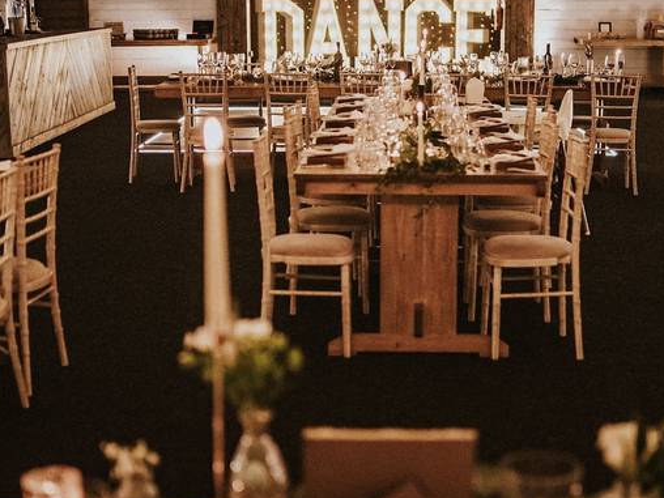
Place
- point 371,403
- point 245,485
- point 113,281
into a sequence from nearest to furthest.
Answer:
point 245,485, point 371,403, point 113,281

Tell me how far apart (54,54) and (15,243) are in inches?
289

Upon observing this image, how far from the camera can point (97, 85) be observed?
46.2ft

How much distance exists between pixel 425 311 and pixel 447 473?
358cm

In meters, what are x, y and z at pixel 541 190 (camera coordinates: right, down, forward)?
(0.91, -0.25, 5.07)

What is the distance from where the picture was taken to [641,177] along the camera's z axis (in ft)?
32.2

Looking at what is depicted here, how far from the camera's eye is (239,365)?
5.43ft

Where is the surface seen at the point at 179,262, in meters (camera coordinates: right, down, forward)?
(-0.89, 0.08, 6.98)

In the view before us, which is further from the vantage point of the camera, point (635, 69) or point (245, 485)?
point (635, 69)

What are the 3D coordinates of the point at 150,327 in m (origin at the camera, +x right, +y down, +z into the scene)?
(-0.86, 0.37, 5.68)

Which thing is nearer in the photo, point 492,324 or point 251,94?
point 492,324

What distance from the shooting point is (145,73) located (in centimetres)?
1792

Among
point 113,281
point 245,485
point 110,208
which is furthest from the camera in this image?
point 110,208

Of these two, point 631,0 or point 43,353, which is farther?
point 631,0

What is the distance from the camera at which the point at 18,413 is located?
460cm

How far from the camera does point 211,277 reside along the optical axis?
1.59 meters

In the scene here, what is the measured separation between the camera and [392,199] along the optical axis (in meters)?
5.07

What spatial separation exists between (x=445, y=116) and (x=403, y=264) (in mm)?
1077

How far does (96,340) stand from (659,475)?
3992mm

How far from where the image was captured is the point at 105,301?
6166 mm

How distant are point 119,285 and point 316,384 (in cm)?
199

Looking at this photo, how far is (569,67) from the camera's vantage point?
34.4ft

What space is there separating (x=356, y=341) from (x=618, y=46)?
1254 centimetres
